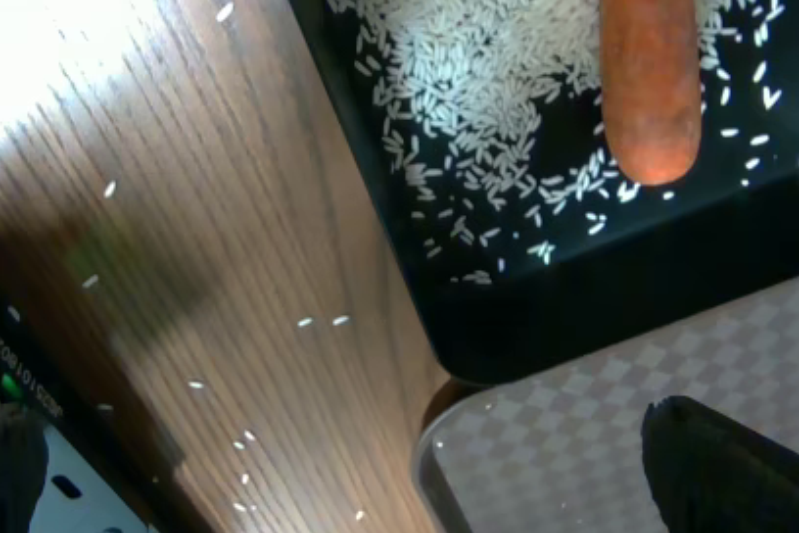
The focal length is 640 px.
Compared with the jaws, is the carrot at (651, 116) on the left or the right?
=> Right.
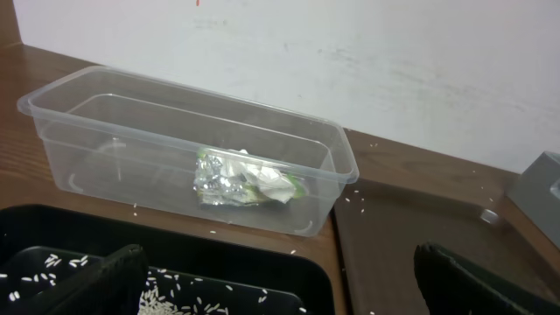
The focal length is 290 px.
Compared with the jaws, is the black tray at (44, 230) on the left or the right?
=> Left.
